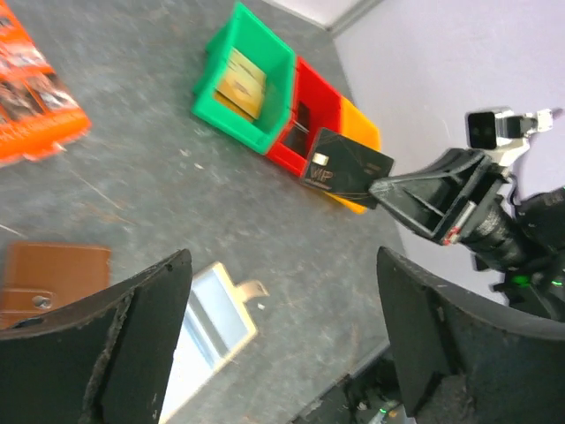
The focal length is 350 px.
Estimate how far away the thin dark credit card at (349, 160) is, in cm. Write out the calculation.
True span ≈ 5.1 cm
Endpoints: (336, 194), (357, 142)
Span in the image = sqrt((357 - 336)^2 + (194 - 142)^2) = 56 px
Distance = focal length * true span / span in the image = 350 * 5.1 / 56 = 31.9 cm
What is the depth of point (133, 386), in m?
0.093
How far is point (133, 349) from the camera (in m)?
0.093
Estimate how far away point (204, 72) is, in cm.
50.2
